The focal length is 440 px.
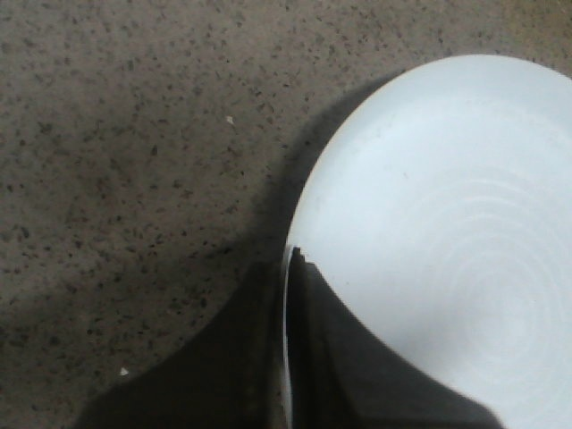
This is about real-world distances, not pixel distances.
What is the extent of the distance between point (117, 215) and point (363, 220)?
0.280ft

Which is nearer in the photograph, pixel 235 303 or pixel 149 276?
pixel 235 303

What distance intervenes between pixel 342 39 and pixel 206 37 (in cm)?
5.5

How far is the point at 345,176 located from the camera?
6.39 inches

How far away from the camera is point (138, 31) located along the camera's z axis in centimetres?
15.7

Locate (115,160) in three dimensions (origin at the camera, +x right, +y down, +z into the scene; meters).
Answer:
(-0.056, -0.011, 0.145)

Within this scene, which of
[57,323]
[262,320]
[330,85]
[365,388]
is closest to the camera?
[365,388]

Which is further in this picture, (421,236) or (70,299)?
(421,236)

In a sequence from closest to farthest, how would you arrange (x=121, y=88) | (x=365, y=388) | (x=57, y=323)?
(x=365, y=388), (x=57, y=323), (x=121, y=88)

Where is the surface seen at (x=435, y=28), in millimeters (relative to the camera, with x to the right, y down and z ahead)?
(65, -73, 194)

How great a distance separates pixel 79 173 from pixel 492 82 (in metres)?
0.16

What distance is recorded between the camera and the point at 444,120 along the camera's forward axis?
6.99 inches

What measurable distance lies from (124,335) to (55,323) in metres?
0.02

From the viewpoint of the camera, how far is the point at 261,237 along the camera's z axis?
0.496 ft

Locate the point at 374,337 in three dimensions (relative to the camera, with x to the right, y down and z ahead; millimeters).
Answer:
(16, 27, 83)

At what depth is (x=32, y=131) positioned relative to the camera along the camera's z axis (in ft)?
0.46

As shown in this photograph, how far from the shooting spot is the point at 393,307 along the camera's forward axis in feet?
0.53

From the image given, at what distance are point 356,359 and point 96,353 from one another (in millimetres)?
90

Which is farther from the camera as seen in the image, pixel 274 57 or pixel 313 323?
pixel 274 57

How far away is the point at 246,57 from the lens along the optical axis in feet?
0.55

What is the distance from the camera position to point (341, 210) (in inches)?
6.29

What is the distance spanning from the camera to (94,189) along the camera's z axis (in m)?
0.14
